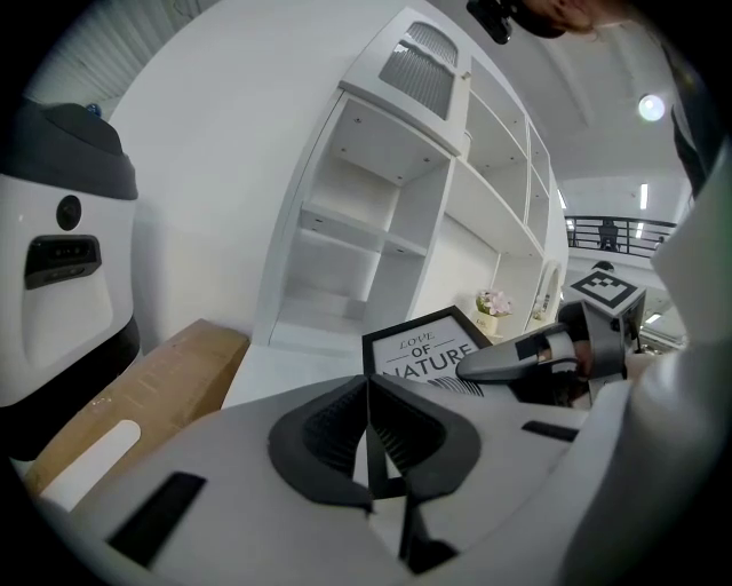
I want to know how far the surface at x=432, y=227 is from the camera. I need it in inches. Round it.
13

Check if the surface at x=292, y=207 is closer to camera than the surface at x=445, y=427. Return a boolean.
False

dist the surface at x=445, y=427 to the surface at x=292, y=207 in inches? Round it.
12

